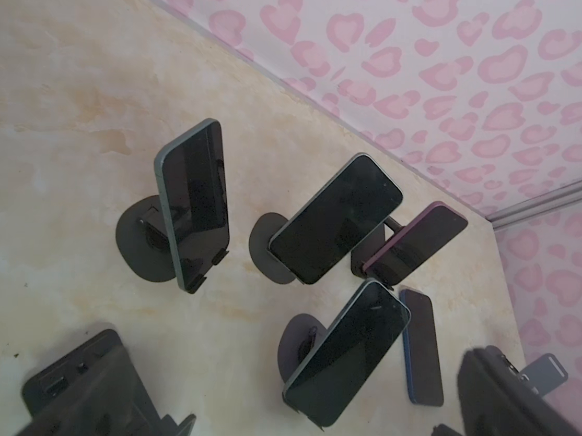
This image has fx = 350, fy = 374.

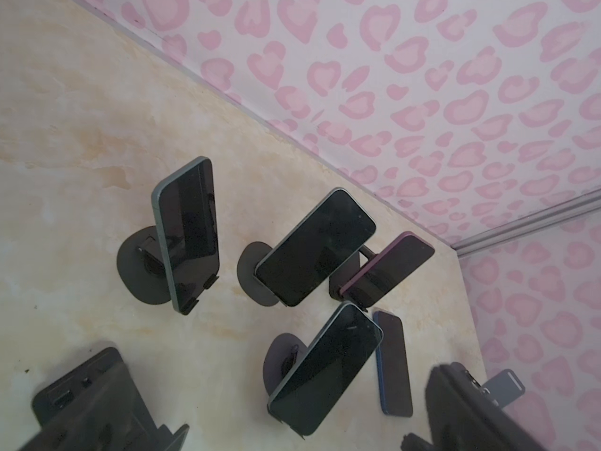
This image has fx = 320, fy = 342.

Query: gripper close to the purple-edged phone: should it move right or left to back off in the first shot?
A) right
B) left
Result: B
